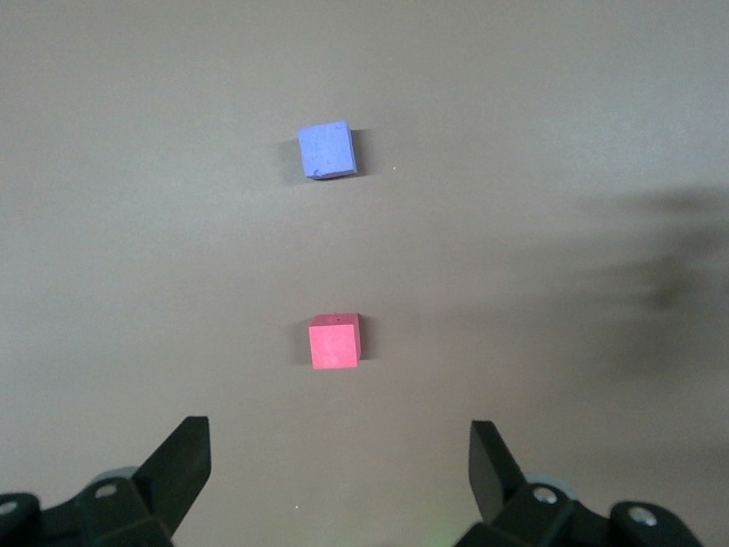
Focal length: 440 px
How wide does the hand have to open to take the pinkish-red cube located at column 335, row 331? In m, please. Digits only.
0.065
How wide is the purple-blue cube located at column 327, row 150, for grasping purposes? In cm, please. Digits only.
6.1
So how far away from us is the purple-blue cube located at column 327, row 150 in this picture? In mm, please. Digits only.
537
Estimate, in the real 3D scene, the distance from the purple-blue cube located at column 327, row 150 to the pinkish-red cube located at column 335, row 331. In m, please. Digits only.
0.225
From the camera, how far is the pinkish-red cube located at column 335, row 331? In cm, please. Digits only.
56.8
